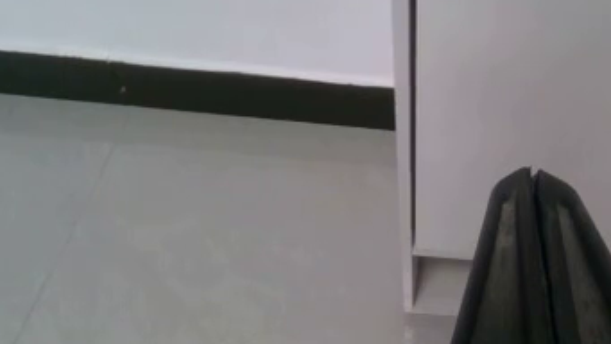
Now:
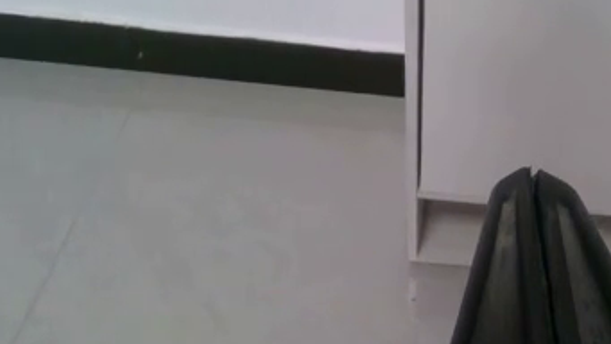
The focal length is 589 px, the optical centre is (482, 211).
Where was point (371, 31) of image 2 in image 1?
[362, 64]
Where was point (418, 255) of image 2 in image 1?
[413, 306]
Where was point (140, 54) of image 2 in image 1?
[123, 88]
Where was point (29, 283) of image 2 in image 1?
[0, 339]
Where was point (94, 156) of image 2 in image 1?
[72, 198]
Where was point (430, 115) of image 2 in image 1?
[421, 178]
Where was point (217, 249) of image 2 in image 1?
[200, 300]
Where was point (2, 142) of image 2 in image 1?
out of view
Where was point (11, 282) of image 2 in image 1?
out of view
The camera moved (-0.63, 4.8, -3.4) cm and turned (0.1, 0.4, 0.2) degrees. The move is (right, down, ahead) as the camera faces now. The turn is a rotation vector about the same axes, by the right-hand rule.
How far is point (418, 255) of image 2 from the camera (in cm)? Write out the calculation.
In image 1: (413, 306)
Lens distortion: small
With the camera's turn undone = (413, 306) rotated by (-0.1, -0.4, -0.2) degrees = (409, 307)
Shift in y = 307 - 255 = 52 px
Pixels from centre = 307 - 211 = 96 px
Depth = (focal length × move down - pixels from centre × move ahead) / shift = (589 × 4.8 - 96 × (-3.4)) / 52 = (2827.2 - (-326.4)) / 52 = 3153.6 / 52 = 60.6 cm
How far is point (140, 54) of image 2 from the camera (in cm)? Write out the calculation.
In image 1: (123, 88)
Lens distortion: small
With the camera's turn undone = (123, 88) rotated by (-0.1, -0.4, -0.2) degrees = (117, 90)
Shift in y = 90 - 54 = 36 px
Pixels from centre = 90 - 211 = -121 px
Depth = (focal length × move down - pixels from centre × move ahead) / shift = (589 × 4.8 - (-121) × (-3.4)) / 36 = (2827.2 - 411.4) / 36 = 2415.8 / 36 = 67.1 cm
